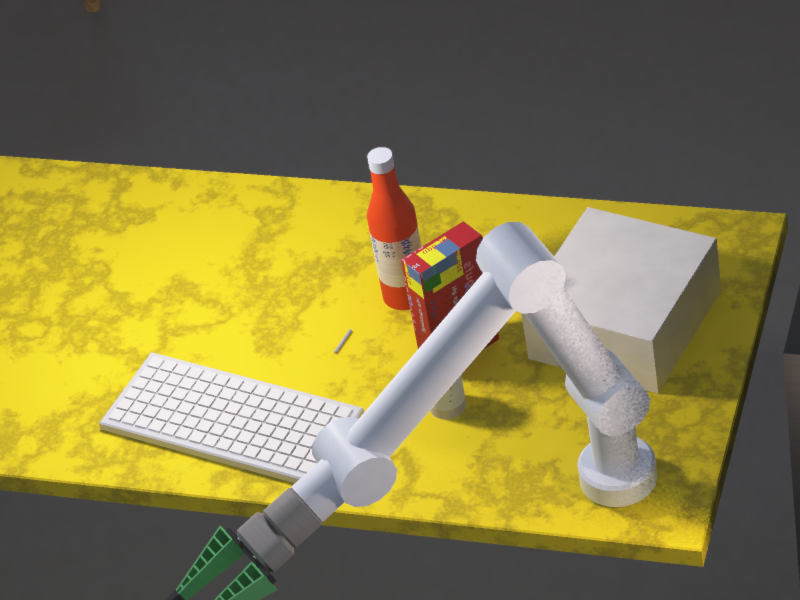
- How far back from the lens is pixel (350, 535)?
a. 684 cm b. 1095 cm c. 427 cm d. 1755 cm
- c.
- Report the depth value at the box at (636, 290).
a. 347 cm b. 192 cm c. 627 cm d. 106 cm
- a.
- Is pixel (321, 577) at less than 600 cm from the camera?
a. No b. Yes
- b.
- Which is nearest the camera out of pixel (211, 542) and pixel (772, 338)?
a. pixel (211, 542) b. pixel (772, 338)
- a.
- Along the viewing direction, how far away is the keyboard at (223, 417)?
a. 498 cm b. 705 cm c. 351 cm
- c.
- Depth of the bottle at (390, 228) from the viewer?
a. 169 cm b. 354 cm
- b.
